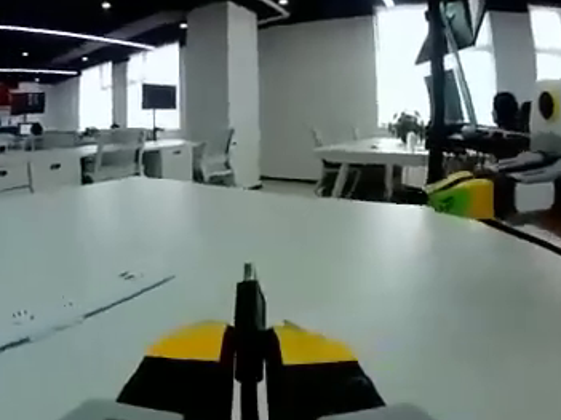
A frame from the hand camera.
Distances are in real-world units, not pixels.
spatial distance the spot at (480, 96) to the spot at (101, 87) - 649 centimeters
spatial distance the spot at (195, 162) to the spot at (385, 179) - 177 centimeters
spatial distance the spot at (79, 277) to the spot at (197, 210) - 32 centimeters
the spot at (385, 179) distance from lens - 263 centimeters
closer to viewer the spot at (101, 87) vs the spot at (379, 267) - the spot at (379, 267)
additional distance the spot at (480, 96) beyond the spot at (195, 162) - 72 centimeters
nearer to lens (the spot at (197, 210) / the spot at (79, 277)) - the spot at (79, 277)
